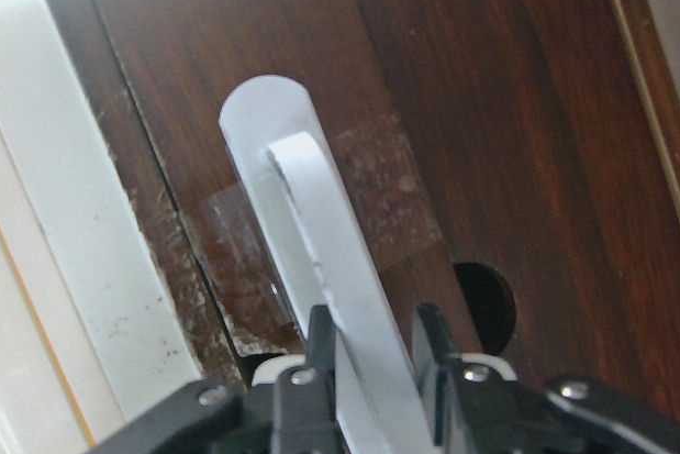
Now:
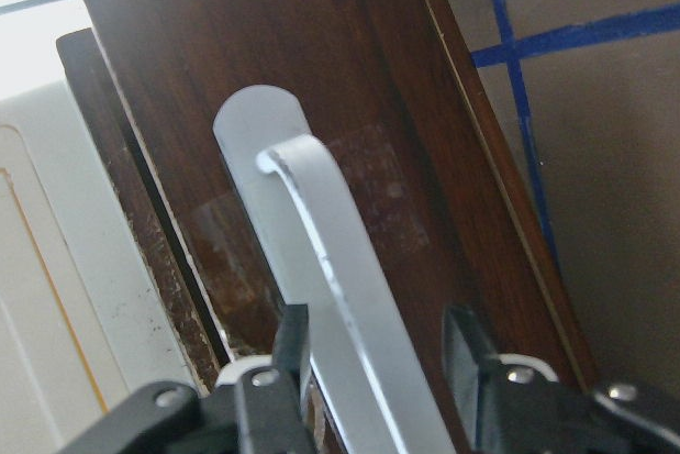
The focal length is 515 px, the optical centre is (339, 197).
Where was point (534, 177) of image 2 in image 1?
out of view
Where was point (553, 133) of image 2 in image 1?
out of view
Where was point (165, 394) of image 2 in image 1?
on the gripper
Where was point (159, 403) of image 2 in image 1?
on the gripper
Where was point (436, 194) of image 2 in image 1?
[573, 171]
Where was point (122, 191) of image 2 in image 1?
[121, 158]
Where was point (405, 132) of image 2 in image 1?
[535, 78]
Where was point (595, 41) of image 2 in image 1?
out of view
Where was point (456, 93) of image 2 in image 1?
[611, 22]
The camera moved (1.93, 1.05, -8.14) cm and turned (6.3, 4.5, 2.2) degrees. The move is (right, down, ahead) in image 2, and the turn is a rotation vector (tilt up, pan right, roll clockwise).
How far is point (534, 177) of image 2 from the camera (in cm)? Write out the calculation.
Match in image 1: out of view, so can't triangulate
Depth: about 28.6 cm
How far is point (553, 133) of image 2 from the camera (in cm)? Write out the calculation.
Match in image 1: out of view, so can't triangulate
Depth: about 26.2 cm
